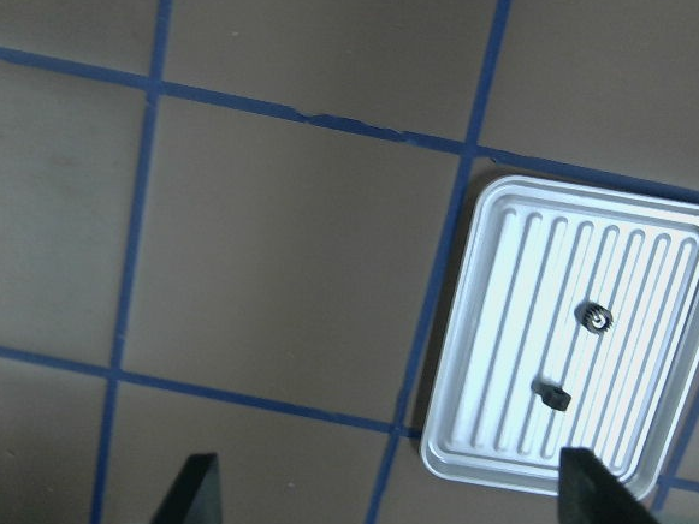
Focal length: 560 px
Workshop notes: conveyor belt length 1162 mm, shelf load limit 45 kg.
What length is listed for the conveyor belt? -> 1162 mm
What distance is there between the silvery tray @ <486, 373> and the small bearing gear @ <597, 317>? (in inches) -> 3.8in.
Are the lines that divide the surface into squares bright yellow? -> No, the lines are blue.
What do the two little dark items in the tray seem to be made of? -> They seem to be made of dark metal or plastic.
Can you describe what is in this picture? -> A pale ridged tray holding two small dark parts sits on a brownish surface marked with a grid, with dark gripper tips at the bottom edge.
